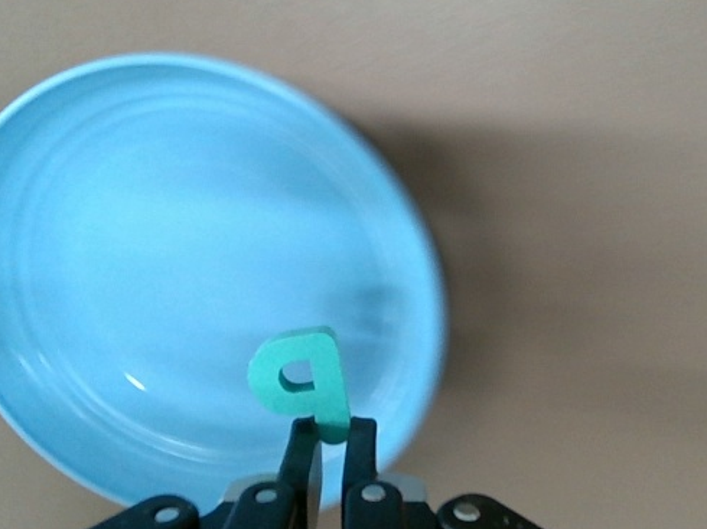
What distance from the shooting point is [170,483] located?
25.7cm

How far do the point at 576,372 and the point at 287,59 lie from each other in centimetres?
17.3

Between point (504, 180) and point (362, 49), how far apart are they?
0.07 meters

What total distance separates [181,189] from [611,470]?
223mm

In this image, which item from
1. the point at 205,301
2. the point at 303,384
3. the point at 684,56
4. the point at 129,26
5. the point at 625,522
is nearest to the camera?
the point at 303,384

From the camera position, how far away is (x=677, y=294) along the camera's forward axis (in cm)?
21.9

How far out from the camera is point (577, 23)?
18.9cm

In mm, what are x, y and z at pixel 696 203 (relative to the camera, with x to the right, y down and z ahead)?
(129, -23, 206)

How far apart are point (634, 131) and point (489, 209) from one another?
59mm

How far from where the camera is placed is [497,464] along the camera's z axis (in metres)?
0.26

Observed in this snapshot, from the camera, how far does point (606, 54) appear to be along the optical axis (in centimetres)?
19.2

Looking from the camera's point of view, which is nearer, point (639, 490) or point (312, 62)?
point (312, 62)

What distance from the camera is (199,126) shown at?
211mm

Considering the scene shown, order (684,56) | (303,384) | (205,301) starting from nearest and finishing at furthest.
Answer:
1. (303,384)
2. (684,56)
3. (205,301)

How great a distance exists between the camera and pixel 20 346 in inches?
9.64

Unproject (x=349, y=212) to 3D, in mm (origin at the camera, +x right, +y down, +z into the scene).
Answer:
(-1, -20, 214)

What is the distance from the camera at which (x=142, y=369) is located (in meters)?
0.25

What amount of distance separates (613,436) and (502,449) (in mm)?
48

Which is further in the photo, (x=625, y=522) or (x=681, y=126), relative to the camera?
(x=625, y=522)

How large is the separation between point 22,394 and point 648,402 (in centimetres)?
27.0

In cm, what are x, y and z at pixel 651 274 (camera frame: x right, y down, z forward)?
(11.8, 0.4, 21.7)

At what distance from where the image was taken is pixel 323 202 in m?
0.22

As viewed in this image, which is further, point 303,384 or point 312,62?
point 312,62
